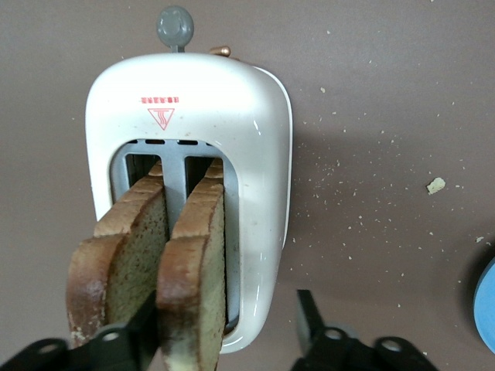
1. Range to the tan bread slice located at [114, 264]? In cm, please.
14.5 cm
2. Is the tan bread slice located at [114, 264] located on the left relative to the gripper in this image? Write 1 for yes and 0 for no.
1
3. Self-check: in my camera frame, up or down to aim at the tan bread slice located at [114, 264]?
up
